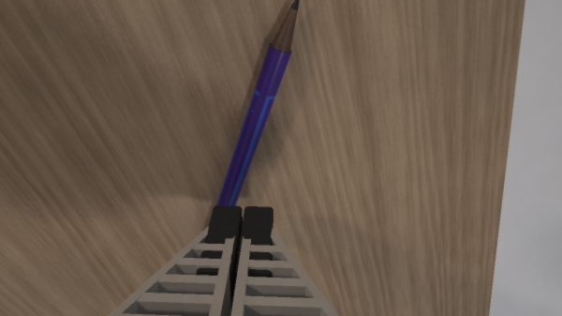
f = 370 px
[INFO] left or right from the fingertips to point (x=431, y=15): Right.
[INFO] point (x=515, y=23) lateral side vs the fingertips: Right.
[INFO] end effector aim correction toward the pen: Right by 0.5 cm / up by 3.8 cm.
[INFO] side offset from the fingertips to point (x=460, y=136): Right by 8.0 cm.
